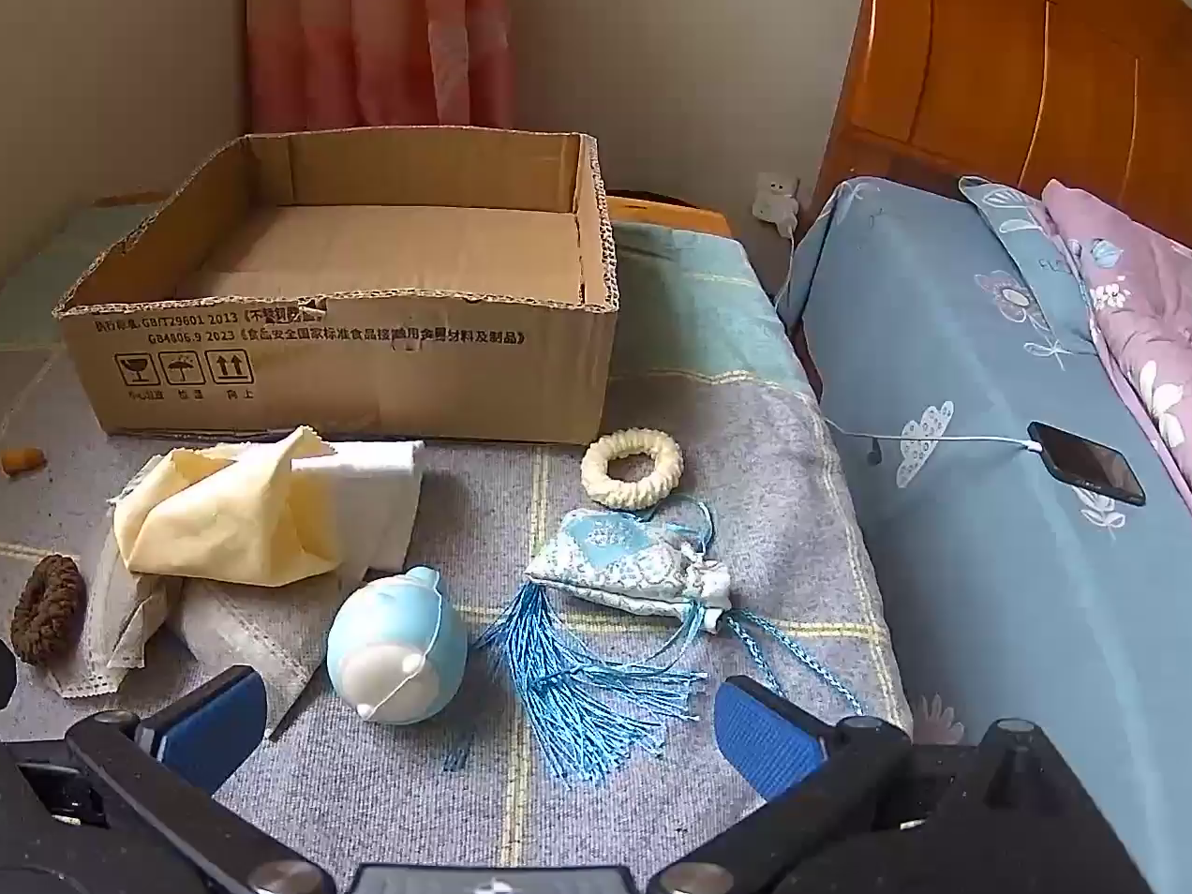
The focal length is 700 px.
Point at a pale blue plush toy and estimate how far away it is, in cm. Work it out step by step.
Position in the image: (397, 644)
Edge pixels: (364, 585), (428, 718)
Size in the image = sqrt((428 - 364)**2 + (718 - 585)**2) = 148 px
True size ~ 4.7 cm
Depth = focal length * true size / size in the image = 700 * 4.7 / 148 = 22.2 cm
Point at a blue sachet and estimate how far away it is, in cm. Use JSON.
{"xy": [625, 562], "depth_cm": 25.3}
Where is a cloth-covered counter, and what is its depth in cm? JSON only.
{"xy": [752, 436], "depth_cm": 32.6}
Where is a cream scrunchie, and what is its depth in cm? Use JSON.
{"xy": [632, 466], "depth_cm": 31.6}
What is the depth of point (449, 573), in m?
0.28
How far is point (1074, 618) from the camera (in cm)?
42.6
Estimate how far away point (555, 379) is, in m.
0.28
